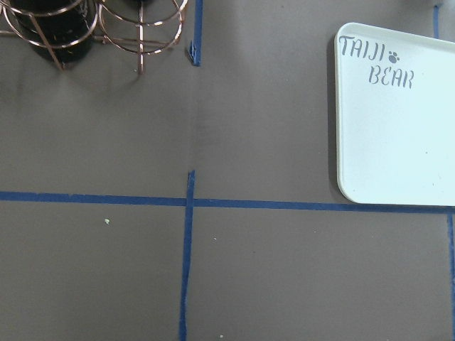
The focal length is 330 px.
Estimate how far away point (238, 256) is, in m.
0.409
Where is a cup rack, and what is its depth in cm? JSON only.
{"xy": [139, 46], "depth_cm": 40.4}
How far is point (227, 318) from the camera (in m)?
0.396
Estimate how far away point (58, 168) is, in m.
0.367
